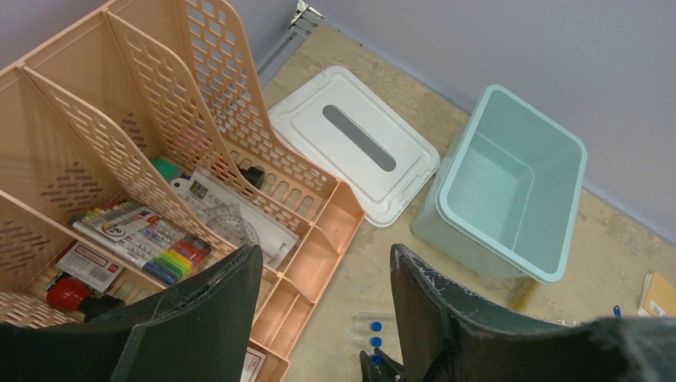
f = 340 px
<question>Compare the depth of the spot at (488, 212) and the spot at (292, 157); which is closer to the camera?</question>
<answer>The spot at (292, 157)</answer>
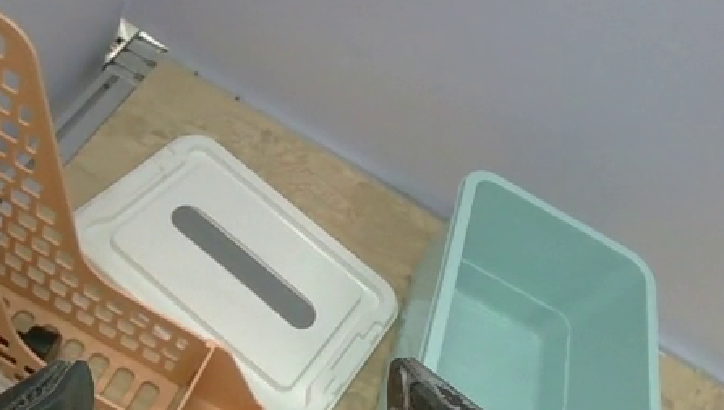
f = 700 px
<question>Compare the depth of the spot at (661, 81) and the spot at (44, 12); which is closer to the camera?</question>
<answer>The spot at (44, 12)</answer>
